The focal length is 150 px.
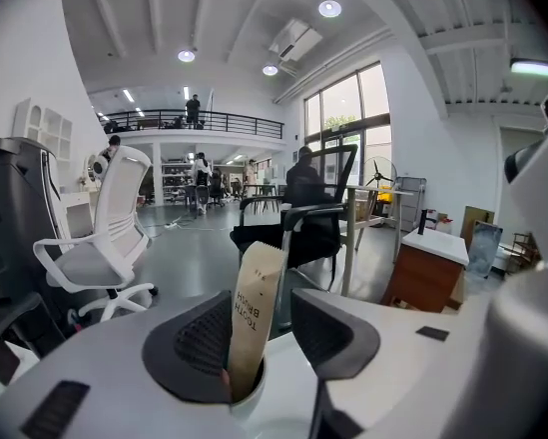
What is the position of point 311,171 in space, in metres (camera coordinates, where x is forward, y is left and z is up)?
(0.947, -0.249, 0.310)

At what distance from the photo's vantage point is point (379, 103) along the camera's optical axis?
9.405ft

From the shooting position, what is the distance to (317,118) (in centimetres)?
473.9

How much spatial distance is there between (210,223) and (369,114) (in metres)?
4.754

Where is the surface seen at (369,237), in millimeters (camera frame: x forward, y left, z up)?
(2353, -1628, -305)

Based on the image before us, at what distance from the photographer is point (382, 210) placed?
9.875 feet

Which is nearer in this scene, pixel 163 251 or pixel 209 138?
pixel 163 251

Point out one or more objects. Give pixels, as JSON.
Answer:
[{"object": "toothbrush", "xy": [253, 305]}, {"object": "cup", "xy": [248, 399]}]

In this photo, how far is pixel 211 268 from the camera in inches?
49.81

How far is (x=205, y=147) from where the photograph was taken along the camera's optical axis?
5.099 m

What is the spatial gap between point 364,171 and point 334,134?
163.2 centimetres

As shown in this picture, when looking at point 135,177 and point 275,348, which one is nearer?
point 275,348

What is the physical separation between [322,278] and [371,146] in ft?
12.877

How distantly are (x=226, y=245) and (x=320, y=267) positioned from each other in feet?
3.665

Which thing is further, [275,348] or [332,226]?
[332,226]

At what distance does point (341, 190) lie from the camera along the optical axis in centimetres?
70.2

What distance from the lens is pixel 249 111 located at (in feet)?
17.103

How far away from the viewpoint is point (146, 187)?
459.3 centimetres
